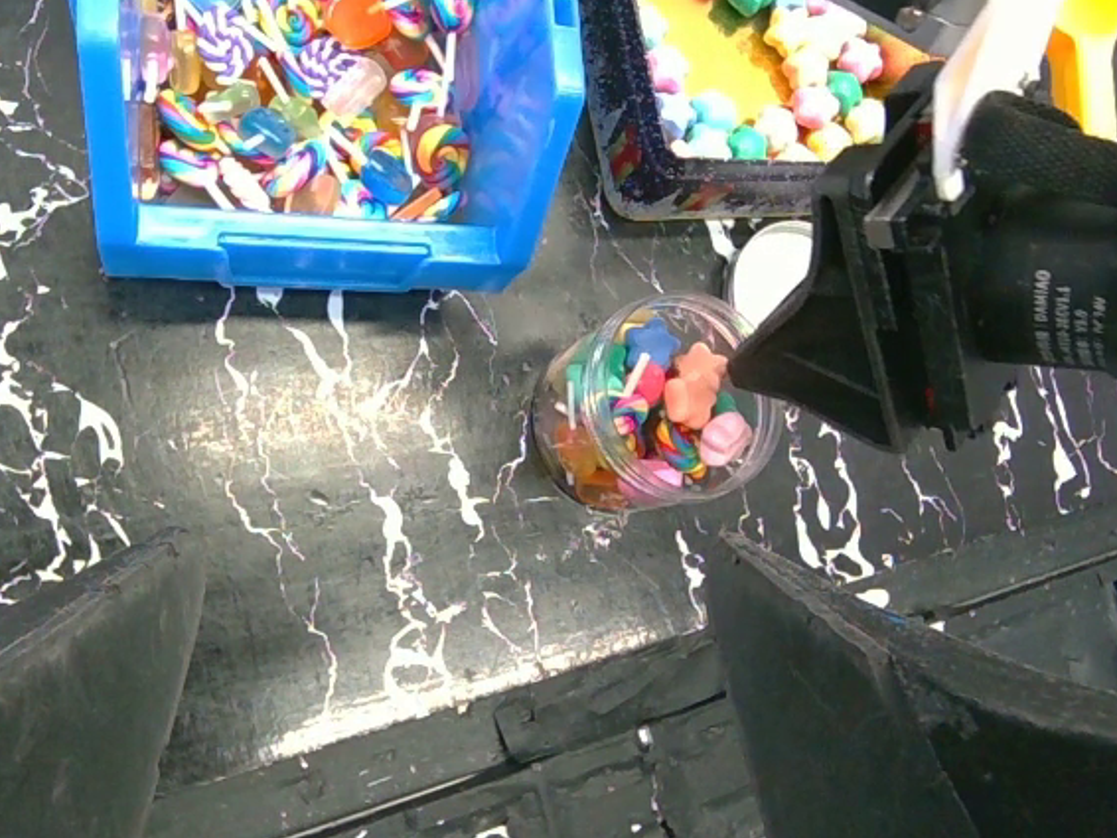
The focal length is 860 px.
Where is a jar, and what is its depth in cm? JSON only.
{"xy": [622, 462], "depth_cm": 33.4}
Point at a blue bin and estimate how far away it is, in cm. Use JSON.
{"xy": [180, 241], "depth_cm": 28.4}
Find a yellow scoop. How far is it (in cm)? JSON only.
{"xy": [1080, 40], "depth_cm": 46.4}
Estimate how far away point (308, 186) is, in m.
0.32
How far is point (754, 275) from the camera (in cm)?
41.7
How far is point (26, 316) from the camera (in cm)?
31.7
